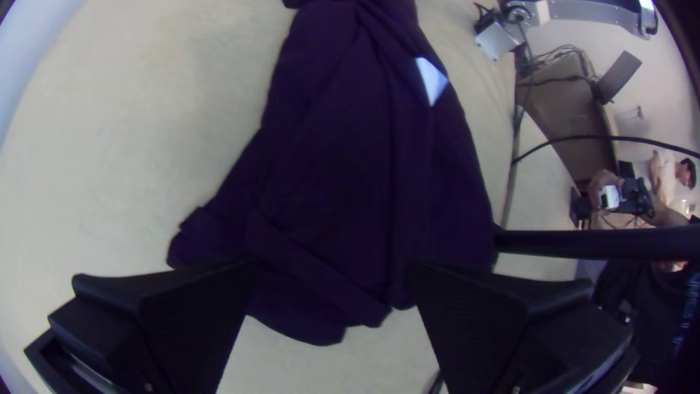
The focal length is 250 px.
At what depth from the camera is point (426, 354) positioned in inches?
9.63

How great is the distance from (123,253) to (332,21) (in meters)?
0.31

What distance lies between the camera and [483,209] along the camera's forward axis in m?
0.24

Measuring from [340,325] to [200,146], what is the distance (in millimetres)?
207

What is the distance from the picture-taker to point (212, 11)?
21.0 cm

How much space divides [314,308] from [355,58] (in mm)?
236

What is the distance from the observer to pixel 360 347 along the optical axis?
8.86 inches

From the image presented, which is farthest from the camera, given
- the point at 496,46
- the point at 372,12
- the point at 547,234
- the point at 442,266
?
the point at 496,46

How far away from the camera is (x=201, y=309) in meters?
0.06

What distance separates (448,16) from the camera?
29.8cm

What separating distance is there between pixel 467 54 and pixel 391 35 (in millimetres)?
175

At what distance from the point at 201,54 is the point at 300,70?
0.374ft

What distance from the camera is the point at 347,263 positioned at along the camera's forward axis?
8.31 inches

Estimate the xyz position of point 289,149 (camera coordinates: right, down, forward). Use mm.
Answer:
(-35, -44, 204)

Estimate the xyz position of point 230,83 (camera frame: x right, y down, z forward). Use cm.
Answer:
(-9.9, -11.5, 21.2)

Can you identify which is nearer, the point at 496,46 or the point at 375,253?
the point at 375,253

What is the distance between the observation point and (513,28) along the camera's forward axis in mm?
256

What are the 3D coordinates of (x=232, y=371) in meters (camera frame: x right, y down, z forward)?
(-0.098, 0.165, 0.192)

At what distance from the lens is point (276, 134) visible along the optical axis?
0.21 meters

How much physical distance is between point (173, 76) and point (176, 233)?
15.9cm

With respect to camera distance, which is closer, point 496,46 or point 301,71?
point 301,71

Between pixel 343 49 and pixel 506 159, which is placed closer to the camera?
pixel 343 49

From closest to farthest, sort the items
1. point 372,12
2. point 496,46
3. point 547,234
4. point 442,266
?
point 442,266, point 547,234, point 372,12, point 496,46
